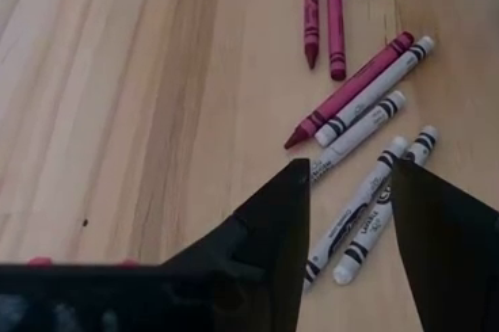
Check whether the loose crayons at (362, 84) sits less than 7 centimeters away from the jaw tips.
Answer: no
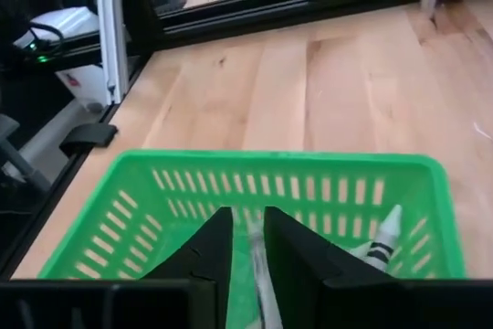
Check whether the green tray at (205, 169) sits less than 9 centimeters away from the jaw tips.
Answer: yes
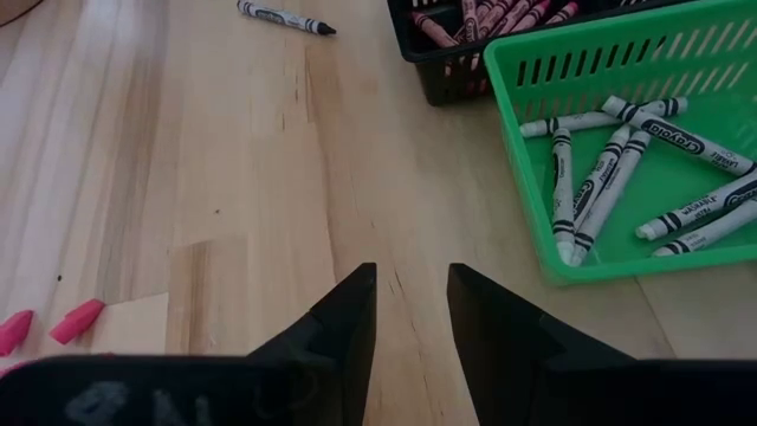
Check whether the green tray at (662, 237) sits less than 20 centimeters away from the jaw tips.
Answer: yes
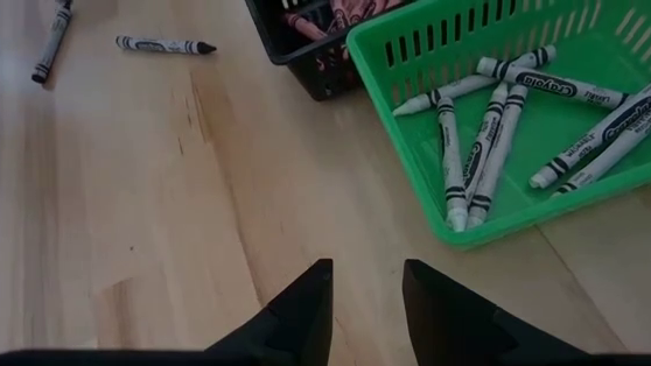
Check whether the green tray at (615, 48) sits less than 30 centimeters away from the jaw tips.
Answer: yes
